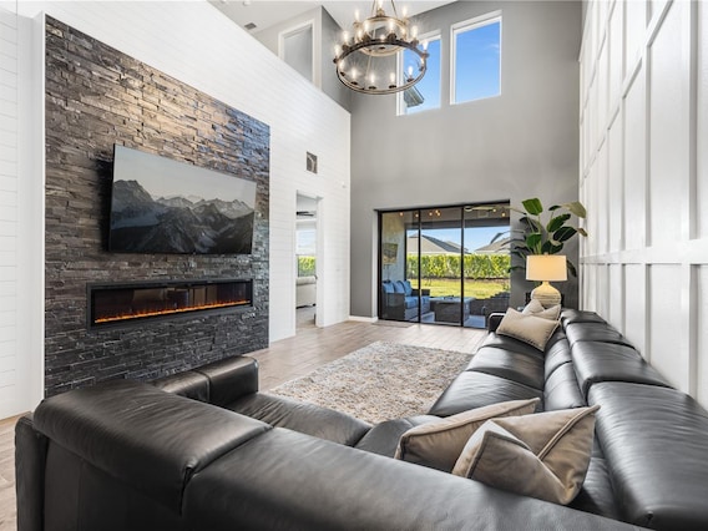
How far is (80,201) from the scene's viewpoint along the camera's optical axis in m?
3.13

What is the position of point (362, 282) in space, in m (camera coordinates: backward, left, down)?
(-7.33, -0.18, 0.35)

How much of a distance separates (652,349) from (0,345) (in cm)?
436

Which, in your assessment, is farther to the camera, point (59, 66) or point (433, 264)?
point (433, 264)

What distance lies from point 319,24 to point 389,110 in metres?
1.95

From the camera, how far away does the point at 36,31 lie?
294 cm

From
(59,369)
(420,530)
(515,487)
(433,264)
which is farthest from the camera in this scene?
(433,264)

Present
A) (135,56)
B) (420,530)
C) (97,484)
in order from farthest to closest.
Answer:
(135,56) > (97,484) > (420,530)

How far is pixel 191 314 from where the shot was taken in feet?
13.4

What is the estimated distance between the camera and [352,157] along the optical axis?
746 cm

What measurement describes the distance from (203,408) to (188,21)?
183 inches

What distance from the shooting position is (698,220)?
1.32m

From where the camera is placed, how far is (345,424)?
5.39ft

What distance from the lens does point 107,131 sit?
3317mm

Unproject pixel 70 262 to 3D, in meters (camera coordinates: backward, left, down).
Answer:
(-3.05, 2.36, -0.02)

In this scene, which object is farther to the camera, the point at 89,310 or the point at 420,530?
the point at 89,310

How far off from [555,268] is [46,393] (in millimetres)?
5231

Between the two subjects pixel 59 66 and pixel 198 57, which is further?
pixel 198 57

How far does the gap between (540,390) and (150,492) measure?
2030 millimetres

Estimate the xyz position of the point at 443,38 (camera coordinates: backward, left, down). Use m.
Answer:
(-6.56, -1.66, -4.20)

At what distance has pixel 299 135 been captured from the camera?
5.97 meters

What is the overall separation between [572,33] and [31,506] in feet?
25.2

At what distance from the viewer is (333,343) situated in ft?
17.2
